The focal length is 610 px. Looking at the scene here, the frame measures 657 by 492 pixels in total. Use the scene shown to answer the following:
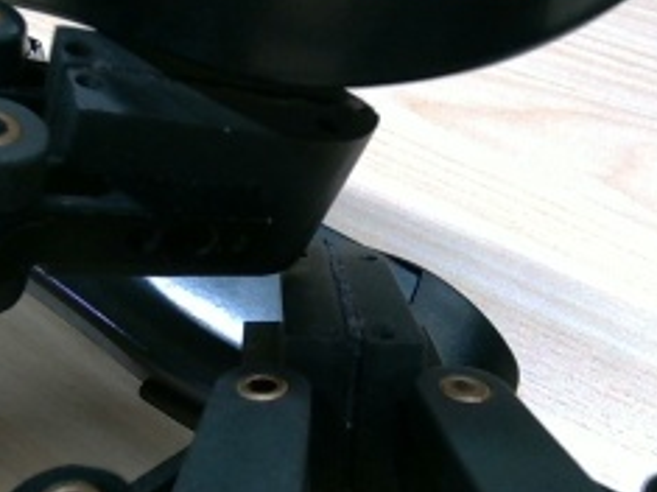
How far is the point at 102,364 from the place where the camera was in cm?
12.1

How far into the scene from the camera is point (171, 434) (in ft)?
0.37

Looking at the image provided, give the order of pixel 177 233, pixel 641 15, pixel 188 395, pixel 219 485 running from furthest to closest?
pixel 641 15, pixel 188 395, pixel 177 233, pixel 219 485

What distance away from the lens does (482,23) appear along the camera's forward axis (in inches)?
2.55

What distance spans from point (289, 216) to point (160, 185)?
0.02 metres

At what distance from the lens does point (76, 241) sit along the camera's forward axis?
7.8 centimetres

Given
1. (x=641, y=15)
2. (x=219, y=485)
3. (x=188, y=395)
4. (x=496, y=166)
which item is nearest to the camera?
(x=219, y=485)

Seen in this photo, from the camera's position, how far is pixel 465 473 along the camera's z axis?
0.226 ft

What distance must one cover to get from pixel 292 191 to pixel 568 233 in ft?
0.32

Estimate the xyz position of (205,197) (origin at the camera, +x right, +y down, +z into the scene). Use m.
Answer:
(-0.017, -0.007, 0.082)

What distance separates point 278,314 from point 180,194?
0.133 feet

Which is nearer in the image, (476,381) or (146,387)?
(476,381)

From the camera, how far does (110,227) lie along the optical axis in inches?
3.08

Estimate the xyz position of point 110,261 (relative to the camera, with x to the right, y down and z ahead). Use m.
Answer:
(-0.030, 0.002, 0.082)

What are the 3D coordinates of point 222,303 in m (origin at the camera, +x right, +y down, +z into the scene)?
(-0.020, 0.011, 0.114)

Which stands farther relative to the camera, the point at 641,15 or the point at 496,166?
the point at 641,15

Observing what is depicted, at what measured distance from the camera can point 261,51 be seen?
0.07 metres

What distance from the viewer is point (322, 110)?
2.91 inches

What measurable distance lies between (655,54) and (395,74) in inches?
6.95

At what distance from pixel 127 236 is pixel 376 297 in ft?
0.14

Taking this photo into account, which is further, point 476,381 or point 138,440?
point 138,440

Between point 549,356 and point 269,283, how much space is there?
0.06 meters

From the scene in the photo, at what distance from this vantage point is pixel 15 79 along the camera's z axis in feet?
0.23
